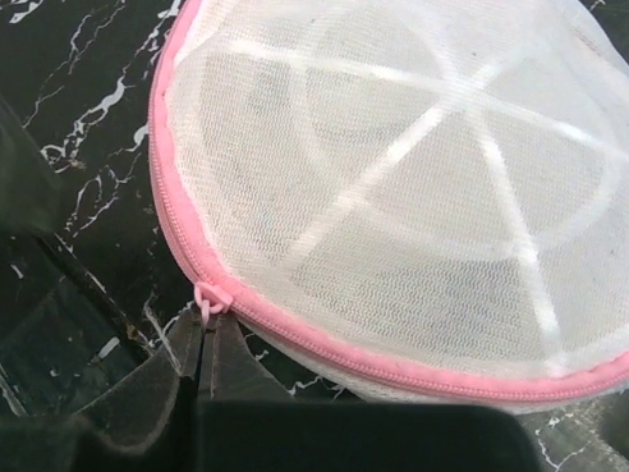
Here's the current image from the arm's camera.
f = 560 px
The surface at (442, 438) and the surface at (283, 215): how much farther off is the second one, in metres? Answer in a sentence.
The offset in depth of the surface at (283, 215) relative to the surface at (442, 438) is 0.108 m.

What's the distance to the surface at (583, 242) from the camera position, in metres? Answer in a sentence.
The z-distance from the camera to the surface at (583, 242) is 0.147 m.

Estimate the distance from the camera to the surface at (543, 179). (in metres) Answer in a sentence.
The distance between the camera and the surface at (543, 179) comes out to 0.149 m.

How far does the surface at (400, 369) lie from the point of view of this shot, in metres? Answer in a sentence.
The distance between the camera and the surface at (400, 369) comes out to 0.133 m.

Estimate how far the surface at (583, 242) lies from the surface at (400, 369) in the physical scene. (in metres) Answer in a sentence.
Measured in 3D, the distance from the surface at (400, 369) to the surface at (583, 242) is 0.056 m.

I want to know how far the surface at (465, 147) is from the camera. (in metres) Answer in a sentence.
The surface at (465, 147) sits 0.149 m from the camera.

